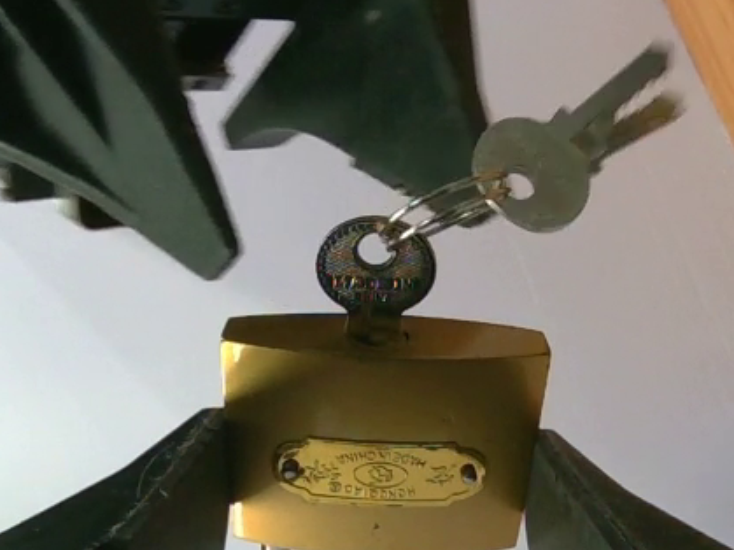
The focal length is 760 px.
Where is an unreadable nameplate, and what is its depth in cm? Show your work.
Position in the image: (333, 472)
Edge pixels: (274, 468), (484, 477)
Span in pixels = √((484 - 274)² + (477 - 468)²) = 210 px
True span ≈ 3.7 cm
Depth = focal length · true span / span in pixels = 760 · 3.7 / 210 = 13.4 cm
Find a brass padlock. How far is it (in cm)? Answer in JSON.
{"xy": [381, 403], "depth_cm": 12.9}
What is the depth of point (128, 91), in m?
0.120
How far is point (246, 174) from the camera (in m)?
0.848
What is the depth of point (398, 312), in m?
0.129
